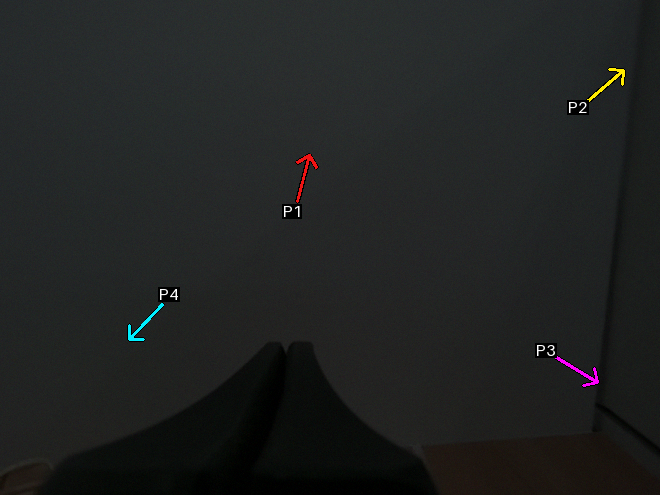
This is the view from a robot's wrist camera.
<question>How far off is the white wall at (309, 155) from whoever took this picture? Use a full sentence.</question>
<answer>In this image, the depth of the white wall at (309, 155) is roughly 480mm.</answer>
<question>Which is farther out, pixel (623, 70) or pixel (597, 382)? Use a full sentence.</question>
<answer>Of the two, pixel (623, 70) and pixel (597, 382), the farther is pixel (597, 382).</answer>
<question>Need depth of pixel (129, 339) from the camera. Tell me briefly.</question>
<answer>Pixel (129, 339) appears at a camera distance of 500mm.</answer>
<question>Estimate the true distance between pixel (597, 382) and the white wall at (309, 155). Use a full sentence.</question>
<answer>In the real scene, pixel (597, 382) and the white wall at (309, 155) are separated by 535mm, point to point.</answer>
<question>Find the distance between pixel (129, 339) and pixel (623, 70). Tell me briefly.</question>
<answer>The real-world distance between pixel (129, 339) and pixel (623, 70) is approximately 715mm.</answer>
